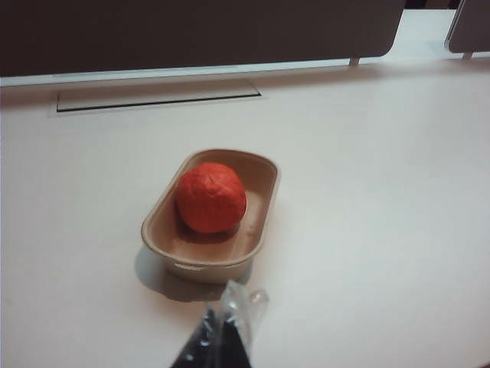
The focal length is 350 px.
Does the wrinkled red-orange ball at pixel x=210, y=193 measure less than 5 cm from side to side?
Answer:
no
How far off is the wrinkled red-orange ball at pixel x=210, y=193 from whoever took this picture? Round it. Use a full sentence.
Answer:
The wrinkled red-orange ball at pixel x=210, y=193 sits 0.34 m from the camera.
